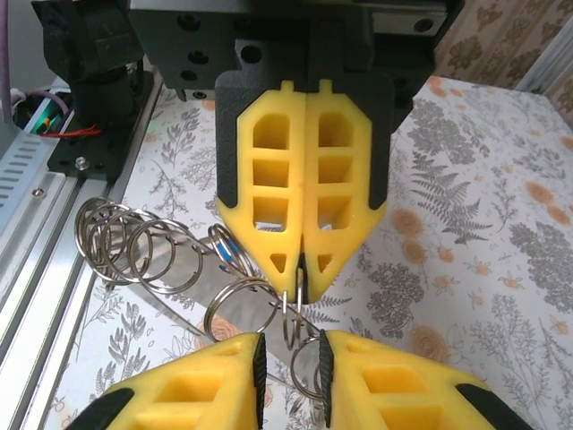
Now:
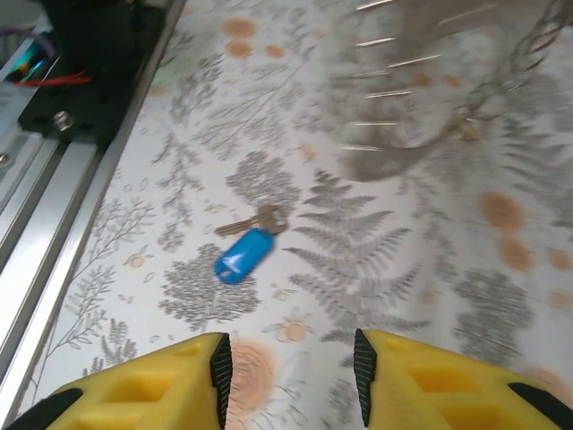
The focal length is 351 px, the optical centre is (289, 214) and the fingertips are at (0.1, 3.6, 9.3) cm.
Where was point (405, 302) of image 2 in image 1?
[334, 286]
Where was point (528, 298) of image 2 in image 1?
[421, 282]
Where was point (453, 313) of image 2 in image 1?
[368, 292]
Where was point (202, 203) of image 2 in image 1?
[188, 221]
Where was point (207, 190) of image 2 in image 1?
[191, 212]
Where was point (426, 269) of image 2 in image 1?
[351, 264]
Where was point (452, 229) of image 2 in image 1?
[371, 236]
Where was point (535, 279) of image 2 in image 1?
[427, 268]
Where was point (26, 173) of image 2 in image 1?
[55, 202]
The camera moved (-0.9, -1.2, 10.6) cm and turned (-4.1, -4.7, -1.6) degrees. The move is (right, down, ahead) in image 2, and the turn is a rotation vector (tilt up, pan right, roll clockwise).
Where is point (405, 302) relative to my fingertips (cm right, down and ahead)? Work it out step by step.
In image 1: (334, 286)
Lens distortion: small
With the camera's turn undone = (334, 286) rotated by (4.1, 4.7, 1.6) degrees = (361, 263)
Disparity in x = 361 - 405 = -44 px
Pixels from centre = 361 - 289 = 72 px
Depth = (focal length * move right - pixels from centre * move ahead) / disparity = (351 * (-0.9) - 72 * 10.6) / (-44) = (-315.9 - 763.2) / (-44) = -1079.1 / (-44) = 24.5 cm
Right of the camera = (x - centre x) * depth / focal length = (405 - 289) * 24.5 / 351 = 8.1 cm
Down from the camera = (y - centre y) * depth / focal length = (302 - 214) * 24.5 / 351 = 6.1 cm
Offset = (right, down, depth) - fingertips = (8.1, 6.1, 24.5) - (0.1, 3.6, 9.3) = (8.0, 2.5, 15.2) cm
If I closed now, would that point be between the fingertips? no
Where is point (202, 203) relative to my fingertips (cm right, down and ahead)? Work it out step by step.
In image 1: (188, 221)
Lens distortion: small, but the parallax is too slight for a reliable depth
Depth by eye: about 26.3 cm
Right of the camera = (x - centre x) * depth / focal length = (202 - 289) * 26.3 / 351 = -6.5 cm
Down from the camera = (y - centre y) * depth / focal length = (203 - 214) * 26.3 / 351 = -0.8 cm
Offset = (right, down, depth) - fingertips = (-6.5, -0.8, 26.3) - (0.1, 3.6, 9.3) = (-6.6, -4.4, 17.0) cm
If I closed now, would that point be between the fingertips? no
